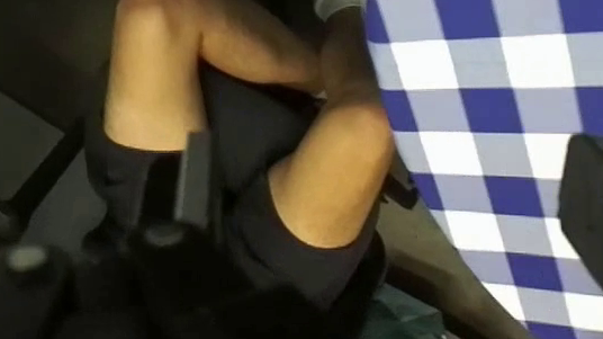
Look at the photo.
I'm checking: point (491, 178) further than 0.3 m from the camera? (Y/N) Y
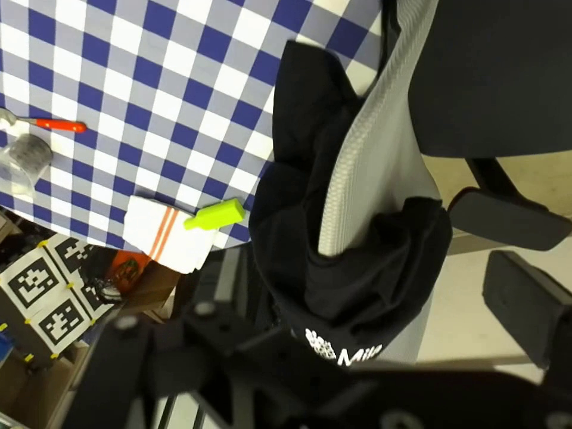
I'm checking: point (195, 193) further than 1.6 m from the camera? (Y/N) N
